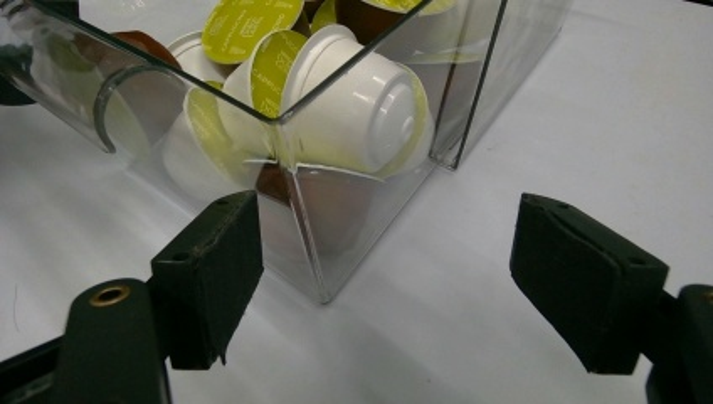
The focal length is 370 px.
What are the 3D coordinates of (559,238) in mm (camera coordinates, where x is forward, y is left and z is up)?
(80, -45, -8)

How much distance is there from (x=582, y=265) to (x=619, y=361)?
0.019 meters

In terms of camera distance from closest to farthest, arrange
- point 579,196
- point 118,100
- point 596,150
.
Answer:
point 118,100
point 579,196
point 596,150

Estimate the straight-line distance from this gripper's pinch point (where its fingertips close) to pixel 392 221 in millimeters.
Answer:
63

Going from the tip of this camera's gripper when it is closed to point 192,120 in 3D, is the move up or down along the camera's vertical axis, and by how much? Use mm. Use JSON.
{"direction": "up", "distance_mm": 25}

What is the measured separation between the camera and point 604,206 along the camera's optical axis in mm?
182

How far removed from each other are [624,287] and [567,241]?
0.047ft

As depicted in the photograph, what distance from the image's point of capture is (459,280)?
15.6 centimetres

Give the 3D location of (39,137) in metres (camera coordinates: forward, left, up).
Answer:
(0.210, 0.183, 0.037)

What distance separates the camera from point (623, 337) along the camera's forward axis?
0.226ft

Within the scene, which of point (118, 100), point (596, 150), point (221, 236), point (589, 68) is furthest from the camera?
point (589, 68)

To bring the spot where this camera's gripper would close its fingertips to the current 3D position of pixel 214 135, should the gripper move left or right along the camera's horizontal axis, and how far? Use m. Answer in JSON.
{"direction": "left", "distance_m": 0.041}

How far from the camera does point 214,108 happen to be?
2.89 inches

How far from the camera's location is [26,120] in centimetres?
21.8

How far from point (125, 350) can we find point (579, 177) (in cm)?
21.1

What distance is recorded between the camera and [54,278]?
155mm

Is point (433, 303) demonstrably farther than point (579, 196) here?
No

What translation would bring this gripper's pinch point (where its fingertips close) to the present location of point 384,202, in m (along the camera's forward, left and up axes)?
(0.039, -0.003, 0.006)

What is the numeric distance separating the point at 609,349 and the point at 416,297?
8.6 cm

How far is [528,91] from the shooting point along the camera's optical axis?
240mm

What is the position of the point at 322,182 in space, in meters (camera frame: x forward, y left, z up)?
(0.087, 0.008, 0.005)

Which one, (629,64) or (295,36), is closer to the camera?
(295,36)

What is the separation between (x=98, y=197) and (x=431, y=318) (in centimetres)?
17.1

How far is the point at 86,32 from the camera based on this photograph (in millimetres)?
88

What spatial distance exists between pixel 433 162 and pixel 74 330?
0.521ft

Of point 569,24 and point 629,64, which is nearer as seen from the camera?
point 629,64

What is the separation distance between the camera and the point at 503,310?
0.148 m
